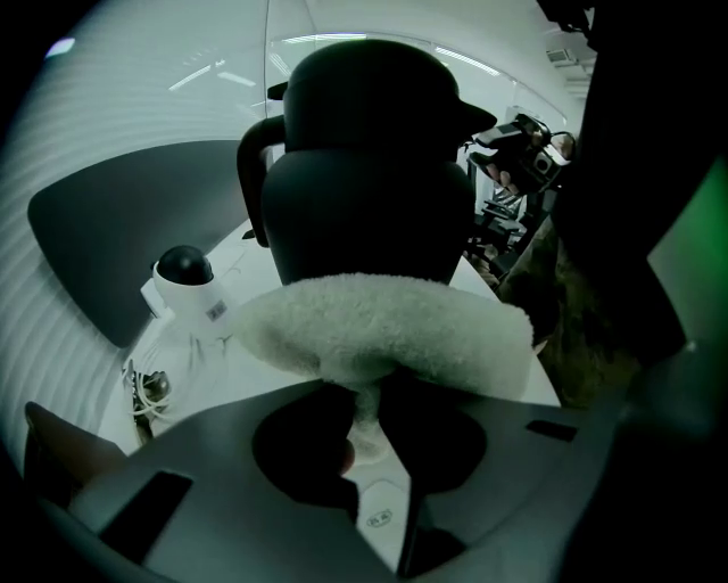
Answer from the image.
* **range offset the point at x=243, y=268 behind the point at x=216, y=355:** 11.8 cm
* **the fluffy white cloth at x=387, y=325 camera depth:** 8.3 cm
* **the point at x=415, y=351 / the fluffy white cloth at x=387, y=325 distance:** 2.0 cm
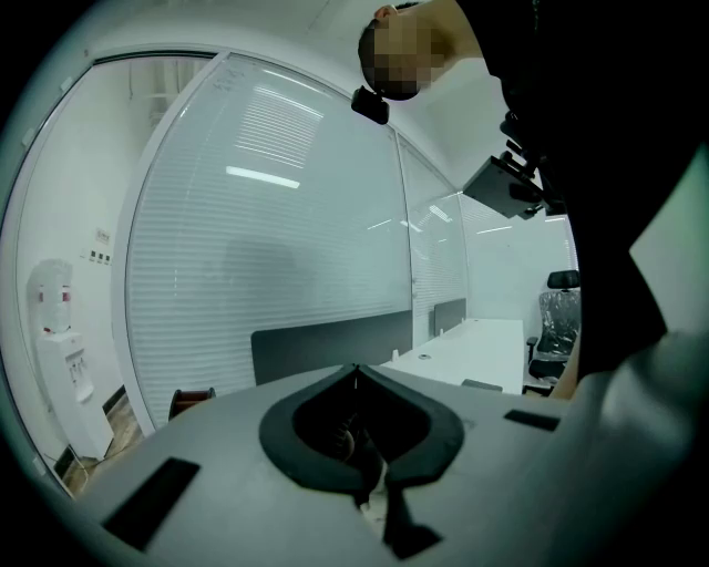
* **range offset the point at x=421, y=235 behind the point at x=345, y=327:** 45.1 cm
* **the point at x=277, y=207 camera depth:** 51.9 cm
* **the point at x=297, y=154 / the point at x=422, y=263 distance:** 92.9 cm
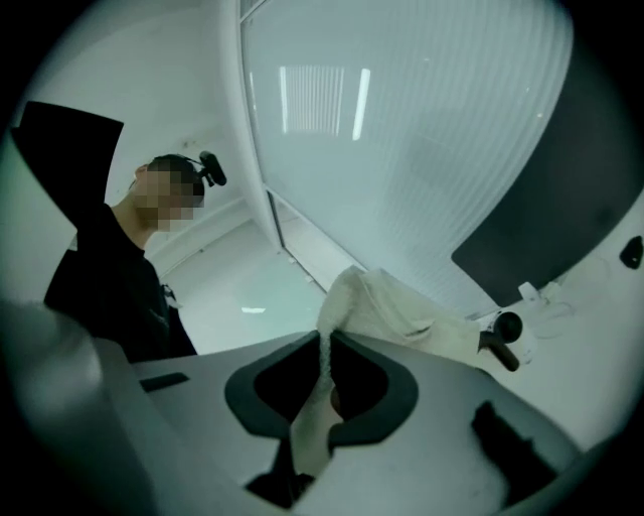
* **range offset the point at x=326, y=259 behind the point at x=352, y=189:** 125.6 cm
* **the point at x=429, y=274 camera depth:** 49.5 cm
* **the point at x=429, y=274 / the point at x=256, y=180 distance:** 152.2 cm
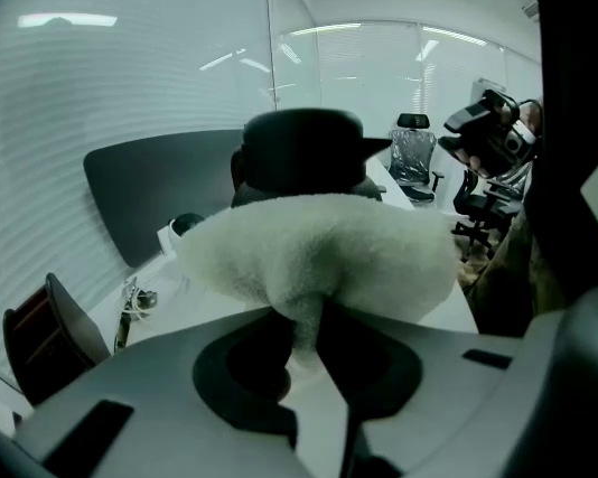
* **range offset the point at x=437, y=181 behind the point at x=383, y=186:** 70.0 cm
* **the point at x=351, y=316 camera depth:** 7.6 cm
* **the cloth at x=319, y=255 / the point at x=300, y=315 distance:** 3.6 cm
